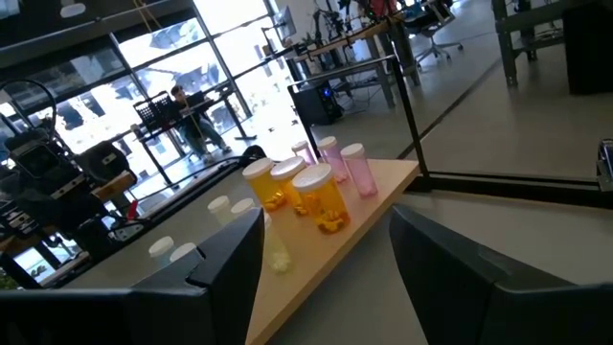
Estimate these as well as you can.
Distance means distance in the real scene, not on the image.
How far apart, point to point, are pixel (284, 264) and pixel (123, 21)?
3.8 m
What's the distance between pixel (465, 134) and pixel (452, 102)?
0.7 m
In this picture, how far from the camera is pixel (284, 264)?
0.3 m
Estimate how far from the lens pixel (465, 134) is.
2.3 m
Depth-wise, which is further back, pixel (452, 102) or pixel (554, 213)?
Pixel (452, 102)
